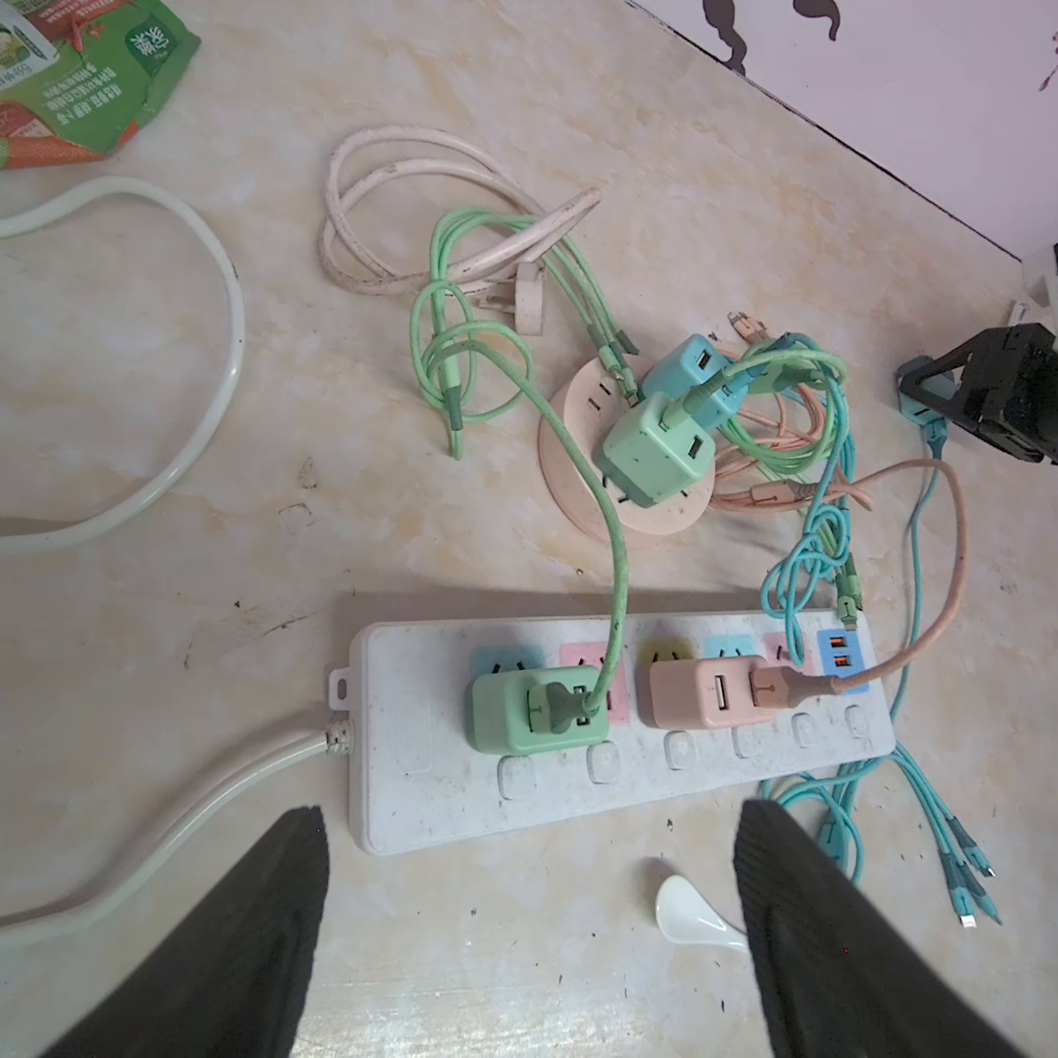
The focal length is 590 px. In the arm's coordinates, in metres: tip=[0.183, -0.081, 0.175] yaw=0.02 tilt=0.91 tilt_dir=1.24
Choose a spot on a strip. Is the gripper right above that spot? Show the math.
Strip: pixel (404, 787)
Going straight down, the gripper lands at: (366, 794)
Error right in the image ≈ 0.014 m
Error up in the image ≈ 0.002 m
Image right, in the arm's axes = (cos(yaw), sin(yaw)) = (cos(0.02), sin(0.02)) = (1.000, 0.020)
Image up, in the arm's axes = (-sin(yaw), cos(yaw)) = (-0.020, 1.000)
Move = error right · image right + error up · image up = 0.014 · (1.000, 0.020) + 0.002 · (-0.020, 1.000) = (0.014, 0.002) m
New position = tip + move = (0.183, -0.081) + (0.014, 0.002) = (0.197, -0.079) m
Length of the move = √(0.014² + 0.002²) = 0.014 m
Lined up (within 0.02 m)? 0.014 < 0.02, so yes
